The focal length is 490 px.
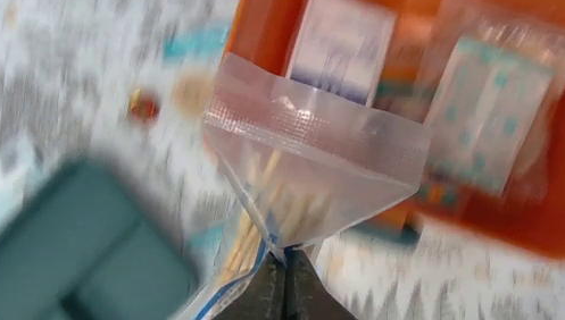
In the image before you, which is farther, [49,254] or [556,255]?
[49,254]

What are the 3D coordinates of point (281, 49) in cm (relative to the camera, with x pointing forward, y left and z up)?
(35.7, 0.1, 7.8)

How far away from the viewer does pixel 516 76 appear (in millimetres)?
327

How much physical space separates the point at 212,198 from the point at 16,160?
184 mm

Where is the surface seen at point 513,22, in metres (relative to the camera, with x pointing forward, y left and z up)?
(0.330, -0.153, 0.091)

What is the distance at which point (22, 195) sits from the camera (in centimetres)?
43.4

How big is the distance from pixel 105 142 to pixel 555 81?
351mm

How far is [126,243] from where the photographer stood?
0.41 metres

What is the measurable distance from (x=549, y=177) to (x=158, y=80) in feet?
1.02

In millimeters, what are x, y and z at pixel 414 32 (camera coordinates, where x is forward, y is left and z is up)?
(369, -98, 94)

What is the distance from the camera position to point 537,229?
1.037ft

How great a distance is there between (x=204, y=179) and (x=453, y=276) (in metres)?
0.21

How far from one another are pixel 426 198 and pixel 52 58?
0.34 metres

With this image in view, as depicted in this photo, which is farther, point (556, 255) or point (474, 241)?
point (474, 241)

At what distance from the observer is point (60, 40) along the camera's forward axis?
0.44m

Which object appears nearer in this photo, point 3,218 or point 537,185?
point 537,185

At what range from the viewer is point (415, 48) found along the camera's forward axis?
0.37 metres

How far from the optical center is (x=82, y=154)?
43.0 cm

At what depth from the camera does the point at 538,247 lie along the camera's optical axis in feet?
0.87

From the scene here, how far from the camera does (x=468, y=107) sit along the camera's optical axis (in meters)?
0.33

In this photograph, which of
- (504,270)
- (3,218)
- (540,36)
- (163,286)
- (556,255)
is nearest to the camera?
(556,255)

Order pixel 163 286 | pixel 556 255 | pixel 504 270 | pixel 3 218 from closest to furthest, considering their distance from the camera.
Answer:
1. pixel 556 255
2. pixel 504 270
3. pixel 163 286
4. pixel 3 218

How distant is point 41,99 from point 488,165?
0.37 m
